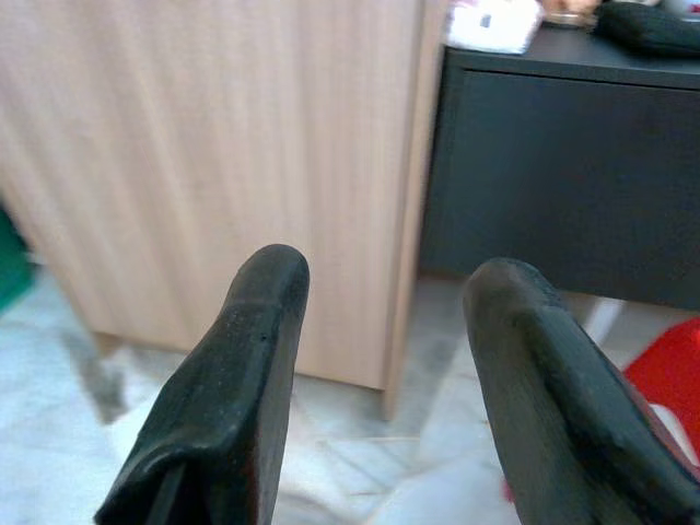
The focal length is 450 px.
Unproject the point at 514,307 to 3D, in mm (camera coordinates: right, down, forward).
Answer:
(28, 8, 78)

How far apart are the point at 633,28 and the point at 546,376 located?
2.213 feet

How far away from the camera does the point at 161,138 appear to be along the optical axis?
499mm

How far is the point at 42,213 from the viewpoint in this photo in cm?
63.6

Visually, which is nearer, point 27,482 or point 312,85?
point 312,85

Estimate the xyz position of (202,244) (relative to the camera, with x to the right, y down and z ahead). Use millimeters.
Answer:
(-202, -27, 601)

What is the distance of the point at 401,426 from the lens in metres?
0.794

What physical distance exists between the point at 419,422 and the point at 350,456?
5.48 inches

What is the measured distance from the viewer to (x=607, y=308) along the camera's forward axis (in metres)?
0.851

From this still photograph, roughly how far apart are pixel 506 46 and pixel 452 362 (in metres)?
0.593

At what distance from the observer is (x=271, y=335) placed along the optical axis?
2.64 inches

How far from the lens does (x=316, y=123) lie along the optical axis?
1.454ft

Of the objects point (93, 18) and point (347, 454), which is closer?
point (93, 18)

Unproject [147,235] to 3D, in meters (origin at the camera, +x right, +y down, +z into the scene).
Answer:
(-0.285, -0.040, 0.615)

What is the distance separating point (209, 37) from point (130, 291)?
0.458 m

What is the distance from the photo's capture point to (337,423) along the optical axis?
0.795 meters

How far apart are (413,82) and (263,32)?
0.142m

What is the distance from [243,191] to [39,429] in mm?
615

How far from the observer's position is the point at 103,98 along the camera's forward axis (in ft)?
1.579

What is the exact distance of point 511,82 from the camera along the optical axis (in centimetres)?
53.4

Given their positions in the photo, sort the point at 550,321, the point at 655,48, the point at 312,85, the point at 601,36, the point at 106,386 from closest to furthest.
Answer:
1. the point at 550,321
2. the point at 312,85
3. the point at 655,48
4. the point at 601,36
5. the point at 106,386

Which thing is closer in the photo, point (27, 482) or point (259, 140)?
point (259, 140)

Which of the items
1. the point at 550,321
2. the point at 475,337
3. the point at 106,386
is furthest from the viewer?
the point at 106,386
